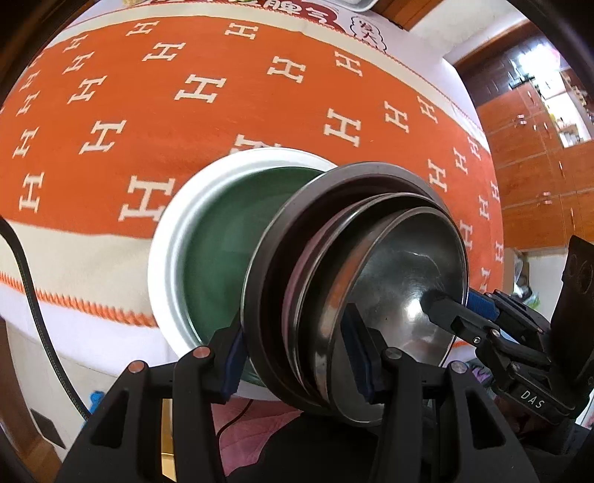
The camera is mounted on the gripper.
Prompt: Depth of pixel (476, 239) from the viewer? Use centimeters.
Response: 31.9

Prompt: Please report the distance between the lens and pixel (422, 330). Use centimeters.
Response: 13.2

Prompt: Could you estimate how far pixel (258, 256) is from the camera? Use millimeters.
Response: 98

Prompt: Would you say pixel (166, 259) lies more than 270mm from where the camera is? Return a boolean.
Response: False

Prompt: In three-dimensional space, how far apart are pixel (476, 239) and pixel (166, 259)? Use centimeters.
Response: 45.8

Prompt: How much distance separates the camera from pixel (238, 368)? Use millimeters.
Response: 81

